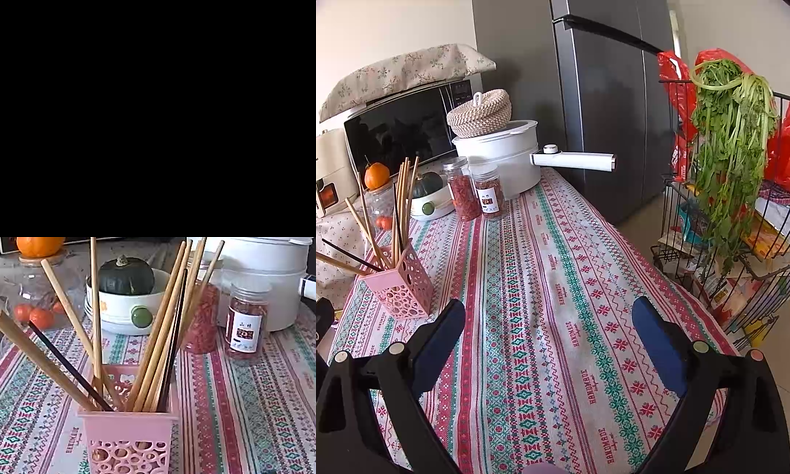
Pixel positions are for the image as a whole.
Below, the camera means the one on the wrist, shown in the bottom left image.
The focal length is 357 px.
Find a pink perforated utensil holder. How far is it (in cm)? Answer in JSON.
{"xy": [130, 454], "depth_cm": 29.2}
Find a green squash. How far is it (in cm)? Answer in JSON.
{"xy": [126, 277], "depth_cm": 56.3}
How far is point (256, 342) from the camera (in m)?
0.483
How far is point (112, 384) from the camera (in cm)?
32.4
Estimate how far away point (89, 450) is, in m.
0.293
